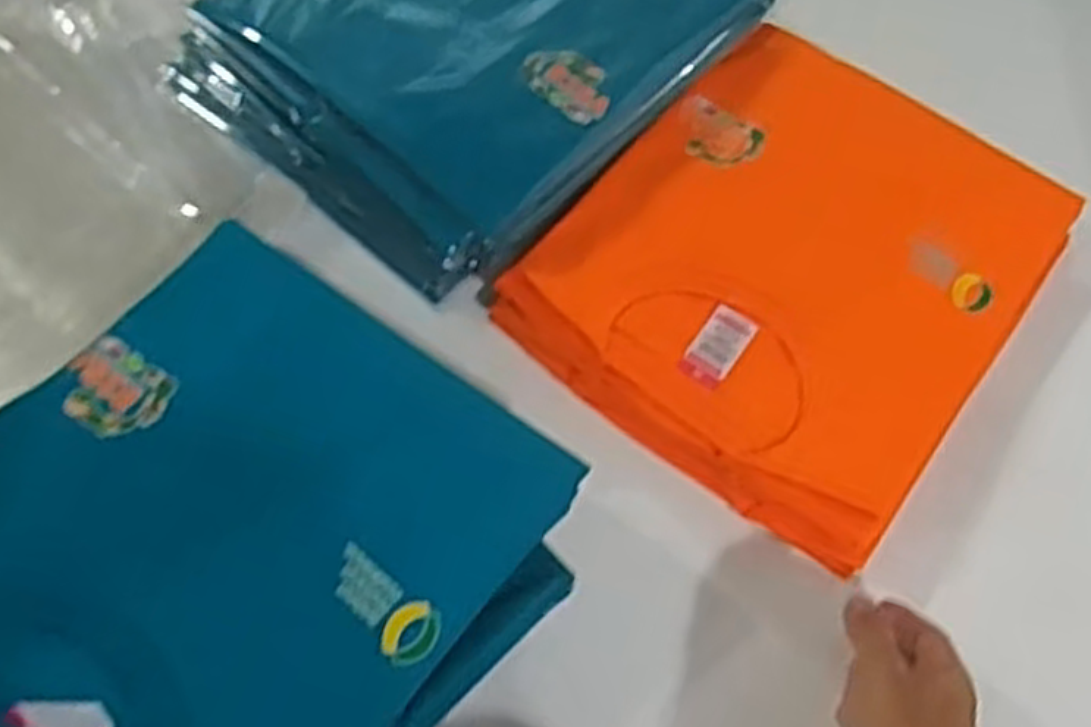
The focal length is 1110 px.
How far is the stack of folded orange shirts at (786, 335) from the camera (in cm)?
76.0
